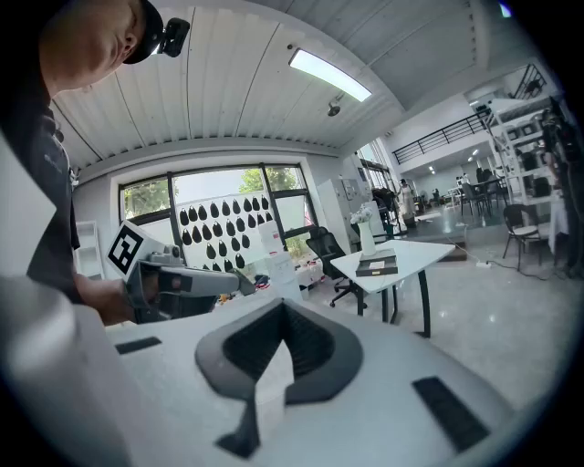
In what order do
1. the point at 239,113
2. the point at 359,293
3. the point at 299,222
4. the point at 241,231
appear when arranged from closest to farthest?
the point at 359,293, the point at 239,113, the point at 241,231, the point at 299,222

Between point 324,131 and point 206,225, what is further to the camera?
point 324,131

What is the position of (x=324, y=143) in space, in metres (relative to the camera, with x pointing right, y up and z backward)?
(0.922, 2.175, -2.926)

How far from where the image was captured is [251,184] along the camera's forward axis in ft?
8.19

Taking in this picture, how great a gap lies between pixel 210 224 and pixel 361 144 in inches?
145.43

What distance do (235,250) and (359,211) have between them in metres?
1.95

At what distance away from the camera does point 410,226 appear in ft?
10.60

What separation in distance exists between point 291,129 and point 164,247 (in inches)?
111.12

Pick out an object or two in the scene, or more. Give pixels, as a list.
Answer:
- container [377, 265]

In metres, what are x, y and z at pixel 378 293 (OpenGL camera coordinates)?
(1.217, -0.791, -1.546)

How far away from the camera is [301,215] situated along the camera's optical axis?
115.41 inches

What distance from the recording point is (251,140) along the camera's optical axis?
2.12 meters

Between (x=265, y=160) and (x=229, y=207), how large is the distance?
1180 millimetres

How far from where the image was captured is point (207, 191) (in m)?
2.12

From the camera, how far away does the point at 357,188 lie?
9.040 feet

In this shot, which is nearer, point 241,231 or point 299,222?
point 241,231

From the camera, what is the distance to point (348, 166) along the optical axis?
349.9 cm

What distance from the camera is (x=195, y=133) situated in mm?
1575
